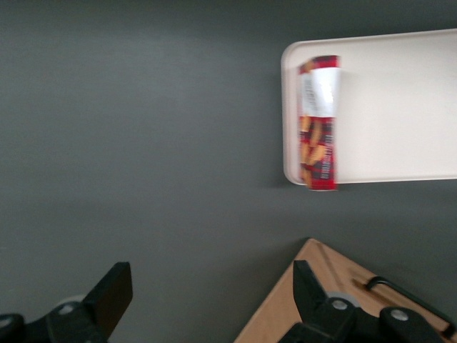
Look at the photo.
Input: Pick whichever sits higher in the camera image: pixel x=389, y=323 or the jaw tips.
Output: In the camera image, the jaw tips appear higher than pixel x=389, y=323.
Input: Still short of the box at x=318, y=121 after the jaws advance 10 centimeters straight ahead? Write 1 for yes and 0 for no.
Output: 1
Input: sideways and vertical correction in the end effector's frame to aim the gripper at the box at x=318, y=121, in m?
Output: The gripper should go 0.156 meters right and 0.090 meters up.
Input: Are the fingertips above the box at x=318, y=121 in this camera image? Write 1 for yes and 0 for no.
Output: 0.
